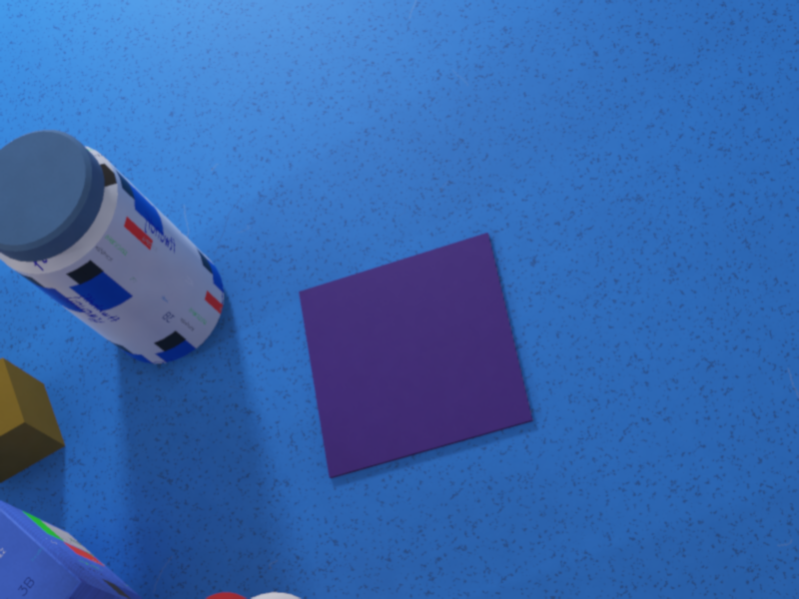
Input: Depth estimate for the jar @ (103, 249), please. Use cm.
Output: 61.6 cm
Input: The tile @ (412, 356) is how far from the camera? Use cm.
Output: 67.4 cm
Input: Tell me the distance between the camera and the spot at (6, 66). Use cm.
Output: 83.1 cm
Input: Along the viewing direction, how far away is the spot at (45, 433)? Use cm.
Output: 70.0 cm
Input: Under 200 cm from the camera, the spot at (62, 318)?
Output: yes
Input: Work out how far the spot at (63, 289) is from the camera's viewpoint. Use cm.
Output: 62.9 cm
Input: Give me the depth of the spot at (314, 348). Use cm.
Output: 69.2 cm
